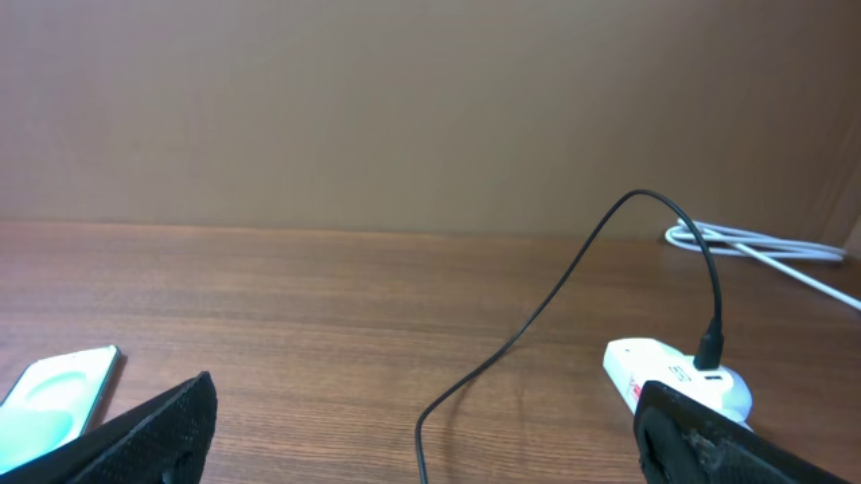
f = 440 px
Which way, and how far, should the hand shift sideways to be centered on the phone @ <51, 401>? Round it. 29 cm to the left or so.
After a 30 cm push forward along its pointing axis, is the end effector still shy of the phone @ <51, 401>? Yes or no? no
